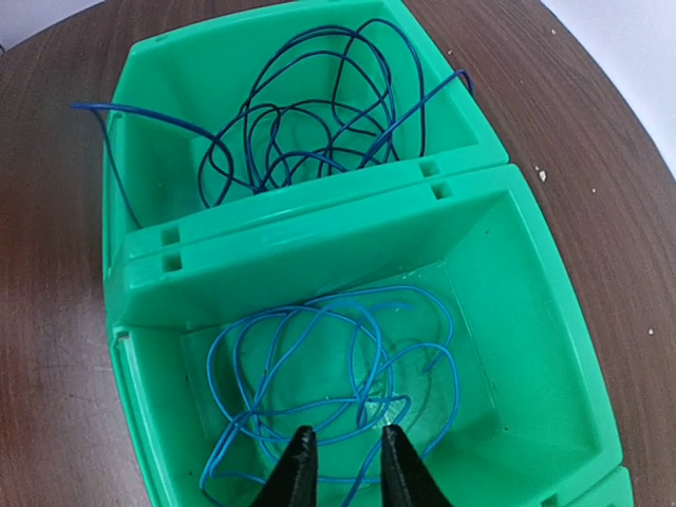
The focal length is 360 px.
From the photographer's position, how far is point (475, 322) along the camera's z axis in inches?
6.51

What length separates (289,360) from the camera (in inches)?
6.62

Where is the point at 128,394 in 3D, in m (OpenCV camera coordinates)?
(-0.092, 0.061, 0.126)

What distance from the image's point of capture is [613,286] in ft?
0.632

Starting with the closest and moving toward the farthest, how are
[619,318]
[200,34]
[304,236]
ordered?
1. [304,236]
2. [200,34]
3. [619,318]

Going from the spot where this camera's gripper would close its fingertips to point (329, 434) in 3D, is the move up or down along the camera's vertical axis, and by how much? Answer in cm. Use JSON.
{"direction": "down", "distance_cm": 3.4}

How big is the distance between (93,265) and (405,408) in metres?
0.194

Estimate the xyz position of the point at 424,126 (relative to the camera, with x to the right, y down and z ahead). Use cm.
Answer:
(3.8, -5.9, 15.9)

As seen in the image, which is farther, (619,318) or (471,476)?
(619,318)

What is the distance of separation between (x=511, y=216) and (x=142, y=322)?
14.8cm

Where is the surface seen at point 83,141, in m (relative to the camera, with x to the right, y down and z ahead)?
(-0.193, -0.082, 0.210)

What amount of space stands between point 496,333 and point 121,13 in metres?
0.433

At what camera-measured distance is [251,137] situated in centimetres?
20.8

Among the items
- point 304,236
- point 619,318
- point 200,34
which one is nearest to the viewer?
point 304,236

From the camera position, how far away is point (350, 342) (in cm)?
17.3

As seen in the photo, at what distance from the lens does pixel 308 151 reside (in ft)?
0.685

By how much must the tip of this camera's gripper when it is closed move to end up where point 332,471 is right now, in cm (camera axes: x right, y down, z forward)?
(-0.7, 5.2, 5.9)

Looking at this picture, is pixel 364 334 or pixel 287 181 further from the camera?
pixel 287 181

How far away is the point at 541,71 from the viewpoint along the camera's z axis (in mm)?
259

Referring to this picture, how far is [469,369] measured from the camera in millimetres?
168

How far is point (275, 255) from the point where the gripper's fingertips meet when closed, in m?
0.060

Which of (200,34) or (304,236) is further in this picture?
(200,34)

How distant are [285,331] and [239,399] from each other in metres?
0.042

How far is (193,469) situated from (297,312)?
0.090 m

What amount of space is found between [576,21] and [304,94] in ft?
1.201

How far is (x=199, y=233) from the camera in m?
0.106

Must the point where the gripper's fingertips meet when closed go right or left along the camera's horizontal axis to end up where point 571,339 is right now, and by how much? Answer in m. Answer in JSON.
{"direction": "right", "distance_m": 0.074}
